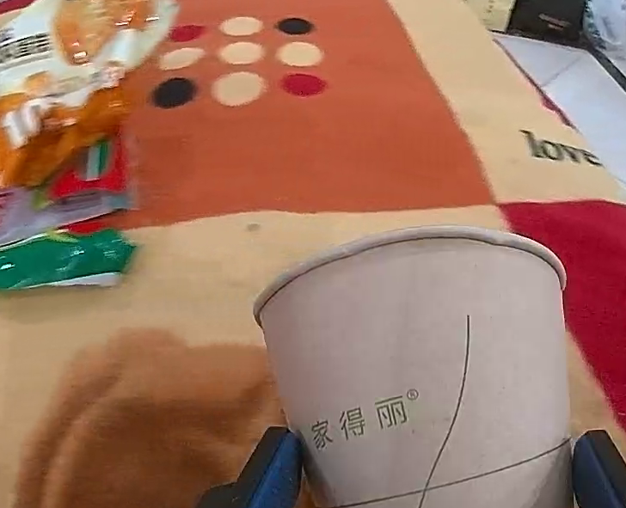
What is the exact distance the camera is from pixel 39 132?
20.9cm

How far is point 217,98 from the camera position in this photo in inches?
12.03

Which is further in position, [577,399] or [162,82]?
[162,82]

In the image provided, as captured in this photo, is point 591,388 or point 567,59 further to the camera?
point 567,59

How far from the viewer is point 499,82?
357 millimetres

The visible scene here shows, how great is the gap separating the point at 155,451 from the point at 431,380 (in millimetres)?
111

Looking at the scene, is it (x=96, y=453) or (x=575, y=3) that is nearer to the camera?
(x=96, y=453)

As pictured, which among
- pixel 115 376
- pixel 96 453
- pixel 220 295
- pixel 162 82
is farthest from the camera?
pixel 162 82

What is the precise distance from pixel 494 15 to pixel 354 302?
1844 millimetres

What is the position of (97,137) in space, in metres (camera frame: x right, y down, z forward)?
(-0.101, -0.054, 0.227)

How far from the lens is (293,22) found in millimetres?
395

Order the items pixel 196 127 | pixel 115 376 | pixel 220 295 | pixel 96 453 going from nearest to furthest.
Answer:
pixel 96 453 → pixel 115 376 → pixel 220 295 → pixel 196 127

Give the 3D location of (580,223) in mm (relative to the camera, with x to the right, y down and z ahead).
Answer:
(141, -19, 257)

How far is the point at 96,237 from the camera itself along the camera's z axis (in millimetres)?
204

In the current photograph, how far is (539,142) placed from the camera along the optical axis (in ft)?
1.000

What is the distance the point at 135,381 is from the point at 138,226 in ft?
0.250

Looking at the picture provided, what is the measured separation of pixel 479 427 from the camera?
0.313 feet

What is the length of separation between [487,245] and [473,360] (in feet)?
0.082

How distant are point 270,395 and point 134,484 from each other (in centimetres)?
5.8

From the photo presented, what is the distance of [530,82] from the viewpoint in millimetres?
371

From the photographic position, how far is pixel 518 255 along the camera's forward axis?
108mm

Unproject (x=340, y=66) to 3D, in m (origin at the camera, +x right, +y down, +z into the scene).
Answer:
(0.014, -0.127, 0.347)

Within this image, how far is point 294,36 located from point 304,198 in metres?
0.187
